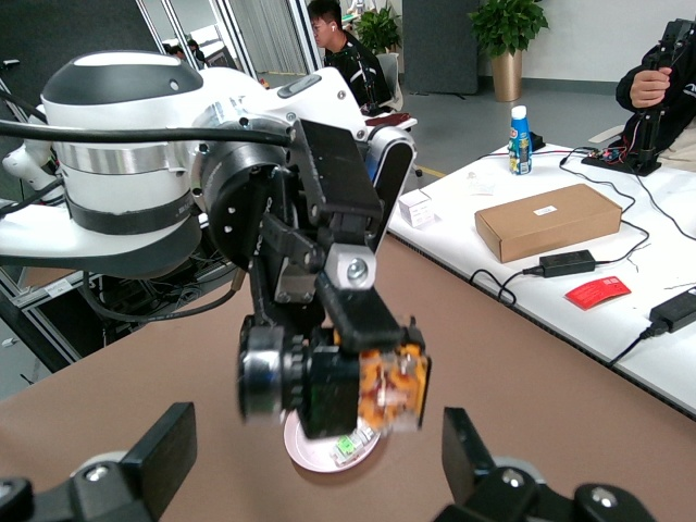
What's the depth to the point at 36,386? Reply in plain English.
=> It's 111.2cm away.
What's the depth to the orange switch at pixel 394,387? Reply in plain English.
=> It's 19.3cm away.
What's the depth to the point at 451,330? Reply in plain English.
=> It's 89.7cm away.
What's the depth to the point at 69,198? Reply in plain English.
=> It's 30.7cm away.
